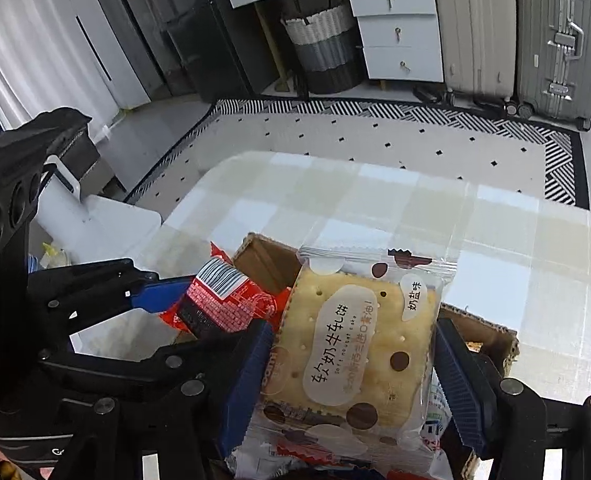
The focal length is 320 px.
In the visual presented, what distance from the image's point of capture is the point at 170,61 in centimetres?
218.4

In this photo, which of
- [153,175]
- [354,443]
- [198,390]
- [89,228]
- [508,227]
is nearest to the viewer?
[198,390]

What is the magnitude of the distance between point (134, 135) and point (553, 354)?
3.110m

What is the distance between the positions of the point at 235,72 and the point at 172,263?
182.8 centimetres

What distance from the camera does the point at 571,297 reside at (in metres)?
0.226

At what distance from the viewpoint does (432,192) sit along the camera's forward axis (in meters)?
0.366

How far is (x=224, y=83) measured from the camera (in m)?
2.029

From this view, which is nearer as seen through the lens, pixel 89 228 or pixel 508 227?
pixel 508 227

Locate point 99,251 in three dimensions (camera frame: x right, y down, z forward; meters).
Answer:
(-0.548, 0.027, 0.768)

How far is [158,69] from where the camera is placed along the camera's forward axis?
7.684 ft

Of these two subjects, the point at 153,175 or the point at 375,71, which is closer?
the point at 375,71

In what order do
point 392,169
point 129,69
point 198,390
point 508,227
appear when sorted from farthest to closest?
point 129,69
point 392,169
point 508,227
point 198,390

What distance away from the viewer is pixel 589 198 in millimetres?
783

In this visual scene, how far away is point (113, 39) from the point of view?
2273 millimetres

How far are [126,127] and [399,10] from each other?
2.837 meters

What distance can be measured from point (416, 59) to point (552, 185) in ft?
2.750

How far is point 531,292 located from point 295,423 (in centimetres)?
27.2

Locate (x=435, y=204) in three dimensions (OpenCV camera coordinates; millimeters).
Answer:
(165, -44, 354)

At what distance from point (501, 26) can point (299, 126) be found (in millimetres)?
1094

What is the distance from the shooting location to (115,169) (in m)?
2.263

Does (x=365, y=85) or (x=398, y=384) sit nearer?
(x=398, y=384)

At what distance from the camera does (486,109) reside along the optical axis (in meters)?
1.215

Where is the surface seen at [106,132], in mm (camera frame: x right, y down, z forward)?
(-2231, -1215, 3096)
